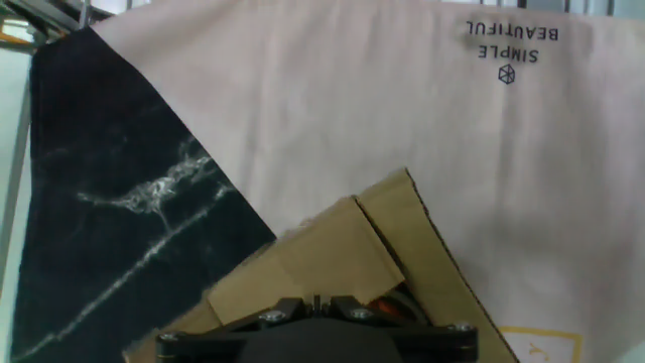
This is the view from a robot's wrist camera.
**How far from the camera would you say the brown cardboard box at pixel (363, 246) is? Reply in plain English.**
From where the picture was taken, the brown cardboard box at pixel (363, 246) is about 254 millimeters away.

